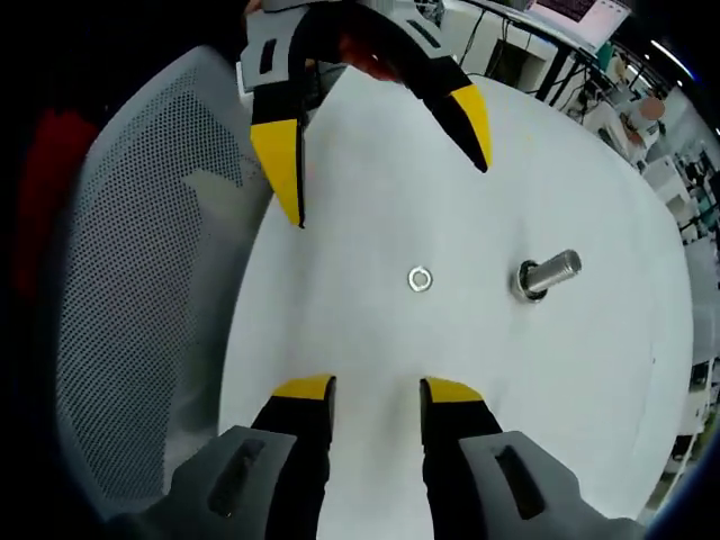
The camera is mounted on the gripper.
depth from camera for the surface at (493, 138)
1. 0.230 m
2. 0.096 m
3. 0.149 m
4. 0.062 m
1.

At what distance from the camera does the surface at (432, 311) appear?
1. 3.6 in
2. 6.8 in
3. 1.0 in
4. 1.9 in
2.

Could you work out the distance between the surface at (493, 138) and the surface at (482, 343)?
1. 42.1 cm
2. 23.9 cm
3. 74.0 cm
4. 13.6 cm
2.

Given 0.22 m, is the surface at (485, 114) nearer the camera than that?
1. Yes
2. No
1.

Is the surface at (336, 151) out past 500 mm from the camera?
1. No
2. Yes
1.

